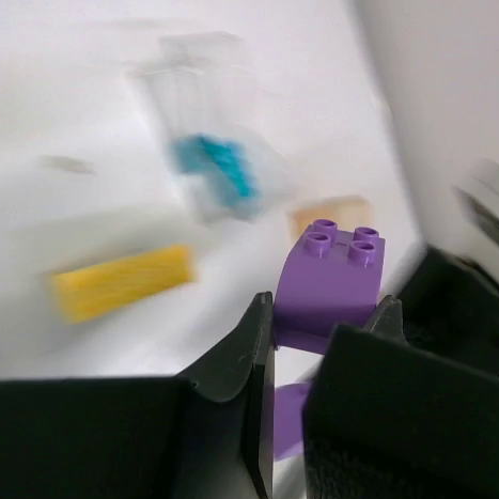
<question>What depth would a depth sensor at the camera report for the purple lego at (330, 282) in inches? Number only.</question>
<answer>5.2</answer>
<question>Grasp planning: width of the purple lego at (330, 282) in inches? Number only.</question>
<answer>1.2</answer>
